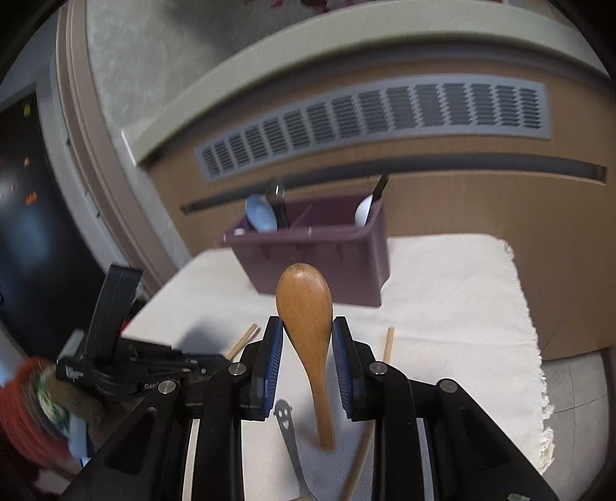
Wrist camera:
If I'm looking through this camera, how far away is the point at x=158, y=98? Answer in a sentence. -> It's about 44.4cm away.
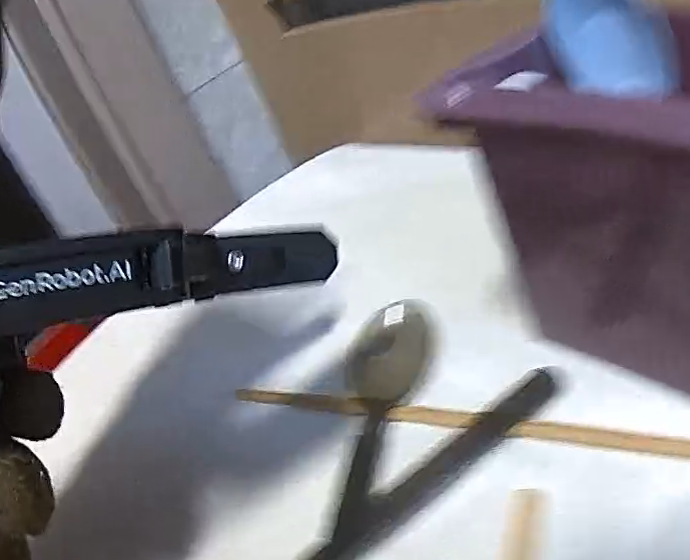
If I'm looking through this camera, how far away is the point at x=163, y=382? Answer in a sentence. -> It's about 29.5cm away.
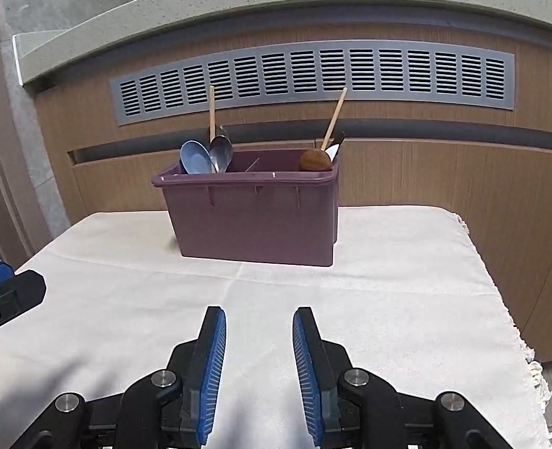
If I'm looking through this camera, how far away is the point at x=365, y=127? Answer in a sentence. -> It's about 40.4cm away.
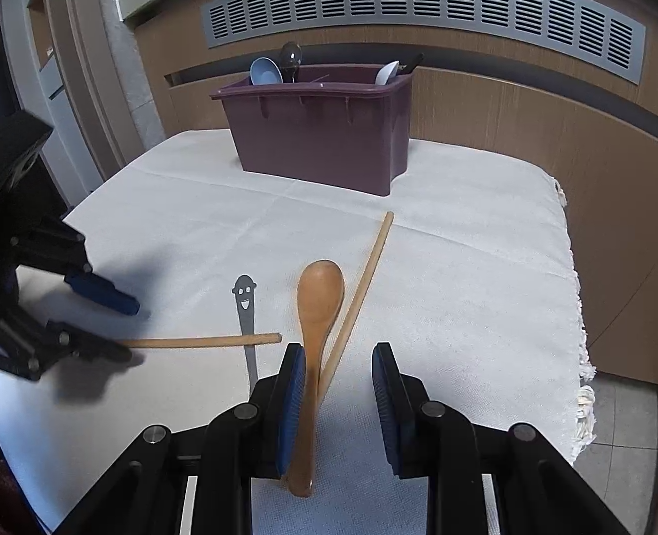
If I'm looking through this camera, how far away is the point at x=379, y=190? Answer in a sentence. -> It's about 26.4cm away.
